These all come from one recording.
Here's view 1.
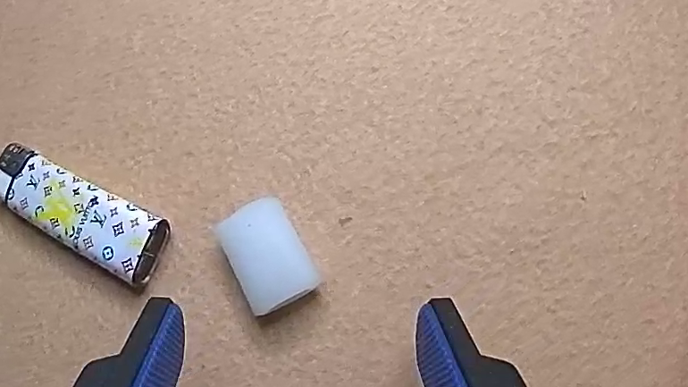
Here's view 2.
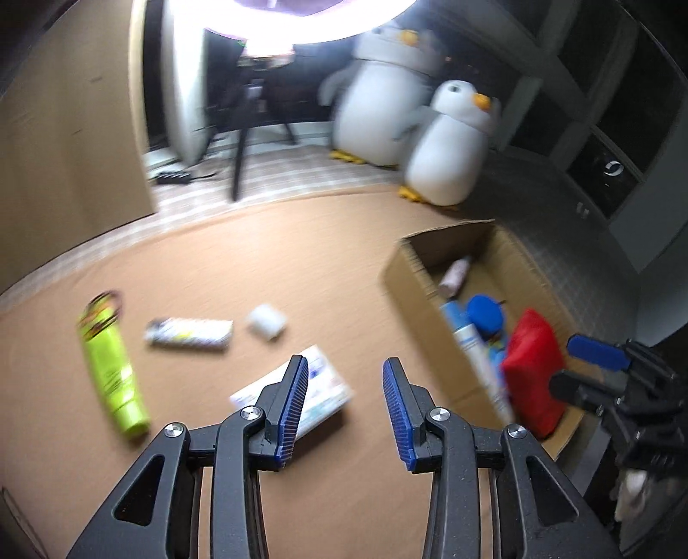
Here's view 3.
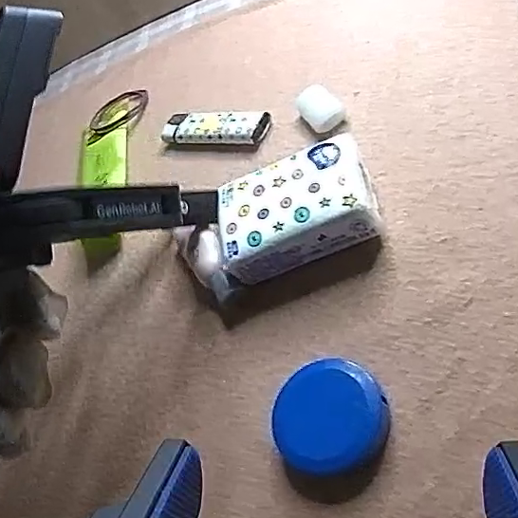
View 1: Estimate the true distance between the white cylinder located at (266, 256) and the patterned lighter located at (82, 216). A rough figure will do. ~7 centimeters
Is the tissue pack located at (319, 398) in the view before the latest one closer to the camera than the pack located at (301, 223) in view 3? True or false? true
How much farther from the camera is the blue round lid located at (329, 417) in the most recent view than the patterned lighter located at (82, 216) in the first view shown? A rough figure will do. 6 centimeters
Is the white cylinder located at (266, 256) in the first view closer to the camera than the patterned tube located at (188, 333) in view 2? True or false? true
